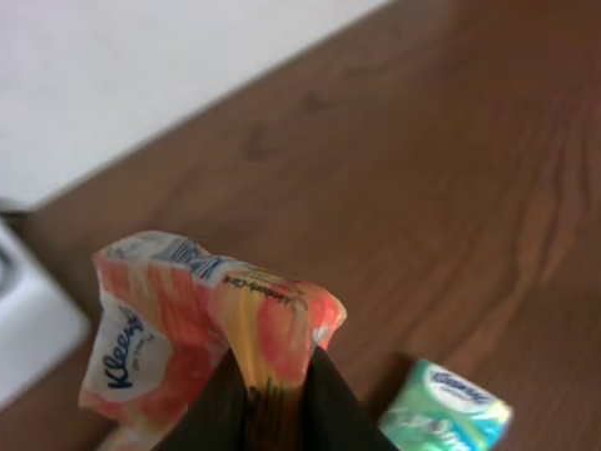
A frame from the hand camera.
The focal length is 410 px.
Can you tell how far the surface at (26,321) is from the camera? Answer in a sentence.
That's 0.233 m.
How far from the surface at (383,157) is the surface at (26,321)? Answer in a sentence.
They're about 0.327 m apart.
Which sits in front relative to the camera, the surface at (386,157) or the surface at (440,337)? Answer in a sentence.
The surface at (440,337) is closer to the camera.
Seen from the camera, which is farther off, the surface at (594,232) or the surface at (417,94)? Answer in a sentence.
The surface at (417,94) is deeper.
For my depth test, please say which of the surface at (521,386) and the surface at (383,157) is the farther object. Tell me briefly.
The surface at (383,157), by depth.
